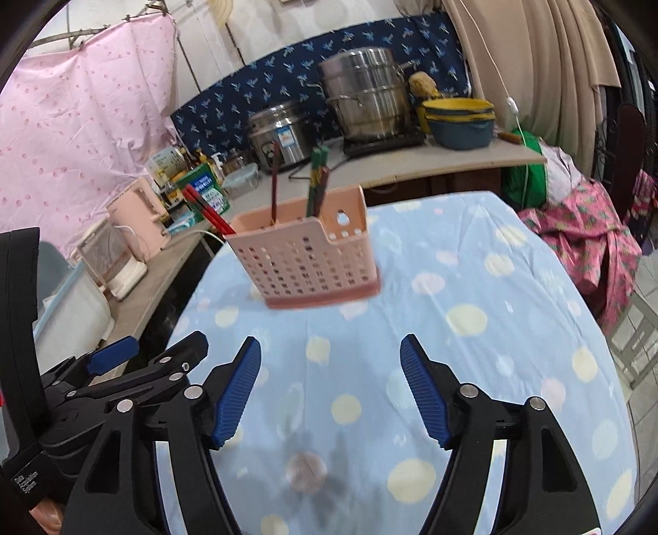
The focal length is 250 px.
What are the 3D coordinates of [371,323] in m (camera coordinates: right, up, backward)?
(0.054, -0.061, -0.328)

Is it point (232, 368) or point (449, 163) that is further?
point (449, 163)

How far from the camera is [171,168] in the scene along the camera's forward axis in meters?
1.01

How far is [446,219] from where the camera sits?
0.45 meters

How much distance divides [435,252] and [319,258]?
198mm

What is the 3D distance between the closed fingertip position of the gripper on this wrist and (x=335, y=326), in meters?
0.21

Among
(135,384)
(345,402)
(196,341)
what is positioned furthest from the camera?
(345,402)

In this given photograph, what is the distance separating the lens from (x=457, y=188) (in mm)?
720

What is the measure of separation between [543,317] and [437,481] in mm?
235

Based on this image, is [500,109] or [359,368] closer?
[359,368]

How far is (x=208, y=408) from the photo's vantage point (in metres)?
0.07

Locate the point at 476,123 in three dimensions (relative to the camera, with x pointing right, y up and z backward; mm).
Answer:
(416, 438, -544)

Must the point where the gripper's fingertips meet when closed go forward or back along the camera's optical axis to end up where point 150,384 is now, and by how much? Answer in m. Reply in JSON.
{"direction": "back", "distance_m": 0.043}

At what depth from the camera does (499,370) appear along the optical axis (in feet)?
0.73

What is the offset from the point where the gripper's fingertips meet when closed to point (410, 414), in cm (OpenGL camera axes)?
(8.1, -10.6, -9.9)

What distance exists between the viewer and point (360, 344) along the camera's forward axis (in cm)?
31.0

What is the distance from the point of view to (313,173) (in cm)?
24.3

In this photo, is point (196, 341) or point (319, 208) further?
point (319, 208)

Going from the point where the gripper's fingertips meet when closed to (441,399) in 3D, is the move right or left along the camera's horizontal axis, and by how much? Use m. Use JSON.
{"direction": "right", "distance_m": 0.035}

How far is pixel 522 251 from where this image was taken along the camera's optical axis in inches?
12.90

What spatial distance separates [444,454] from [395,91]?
89.2 cm

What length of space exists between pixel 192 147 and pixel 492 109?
1388 millimetres

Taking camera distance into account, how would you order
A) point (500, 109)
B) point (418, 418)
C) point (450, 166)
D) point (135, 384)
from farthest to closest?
1. point (500, 109)
2. point (450, 166)
3. point (418, 418)
4. point (135, 384)

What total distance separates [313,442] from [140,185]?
0.81 meters

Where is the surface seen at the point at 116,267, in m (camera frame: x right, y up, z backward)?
(-0.644, 0.027, -0.566)

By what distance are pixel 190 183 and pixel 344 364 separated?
2.368 feet

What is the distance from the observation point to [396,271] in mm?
386
